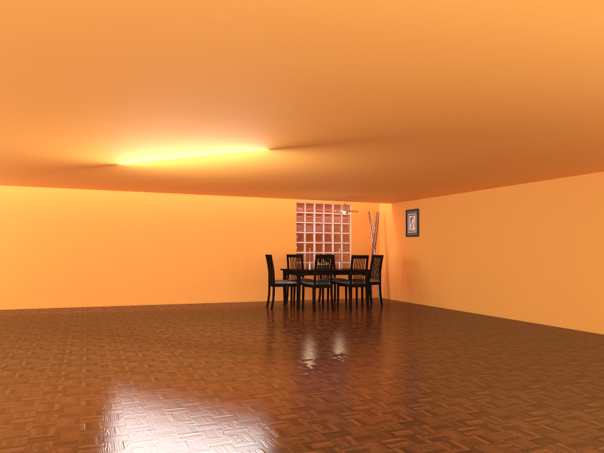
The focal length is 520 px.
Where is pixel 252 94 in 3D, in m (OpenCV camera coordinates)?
(-0.27, -0.73, 2.88)

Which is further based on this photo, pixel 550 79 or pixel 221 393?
pixel 221 393

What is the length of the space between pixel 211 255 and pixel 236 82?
240 inches

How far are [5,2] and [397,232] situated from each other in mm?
7886

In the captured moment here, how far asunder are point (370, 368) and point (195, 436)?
1735 millimetres

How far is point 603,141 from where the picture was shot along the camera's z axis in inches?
160

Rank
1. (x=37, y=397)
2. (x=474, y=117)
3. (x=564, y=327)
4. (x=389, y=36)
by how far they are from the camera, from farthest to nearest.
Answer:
(x=564, y=327)
(x=474, y=117)
(x=37, y=397)
(x=389, y=36)

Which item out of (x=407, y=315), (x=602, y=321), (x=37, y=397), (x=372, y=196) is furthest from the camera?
(x=372, y=196)

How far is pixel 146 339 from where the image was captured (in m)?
5.01

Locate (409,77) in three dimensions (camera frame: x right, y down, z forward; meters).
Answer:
(0.53, -0.74, 2.58)

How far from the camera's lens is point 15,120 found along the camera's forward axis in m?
3.48

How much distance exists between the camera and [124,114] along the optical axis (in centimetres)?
333

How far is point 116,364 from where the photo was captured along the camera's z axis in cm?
389

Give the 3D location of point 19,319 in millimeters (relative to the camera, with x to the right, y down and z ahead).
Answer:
(-3447, 1132, 6376)

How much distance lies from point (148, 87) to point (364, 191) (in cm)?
510

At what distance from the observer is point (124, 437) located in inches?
93.6

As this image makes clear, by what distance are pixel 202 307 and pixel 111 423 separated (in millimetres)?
5286

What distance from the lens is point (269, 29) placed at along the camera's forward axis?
2.04 metres

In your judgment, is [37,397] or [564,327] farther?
[564,327]

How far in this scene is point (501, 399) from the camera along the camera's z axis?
10.0 feet

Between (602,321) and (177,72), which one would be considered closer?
(177,72)

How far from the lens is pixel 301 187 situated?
7058mm

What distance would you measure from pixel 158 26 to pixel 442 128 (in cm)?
223
